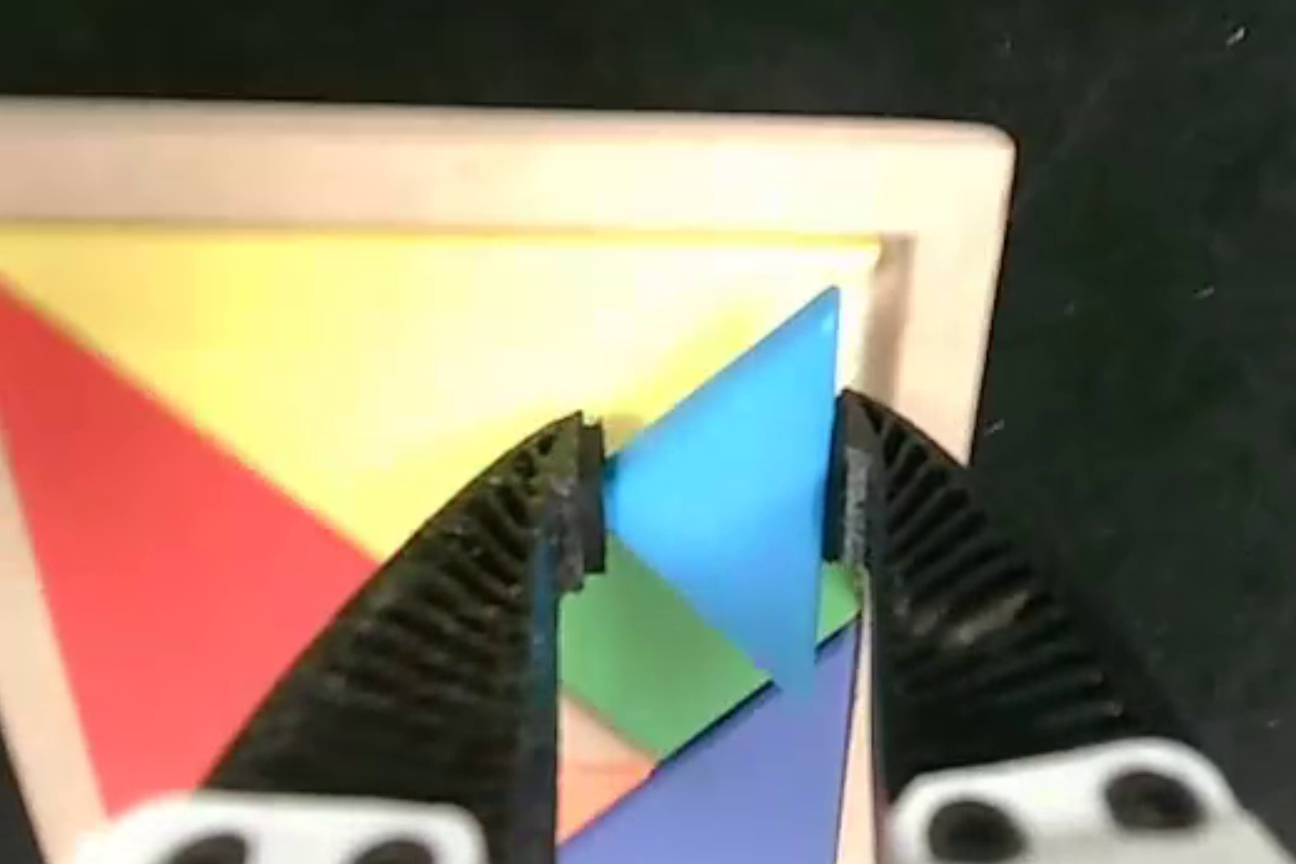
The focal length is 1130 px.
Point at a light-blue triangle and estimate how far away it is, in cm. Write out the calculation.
Pixel: (725, 505)
Edges: (609, 473), (825, 491)
Apparent span = sqrt((825 - 609)^2 + (491 - 473)^2) = 217 px
Physical span: about 2.5 cm
Depth = focal length * physical span / apparent span = 1130 * 2.5 / 217 = 13.0 cm
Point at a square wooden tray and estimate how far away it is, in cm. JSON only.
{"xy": [498, 166], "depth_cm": 12.6}
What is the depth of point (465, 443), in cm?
14.1
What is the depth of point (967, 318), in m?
0.141
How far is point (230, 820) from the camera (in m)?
0.075
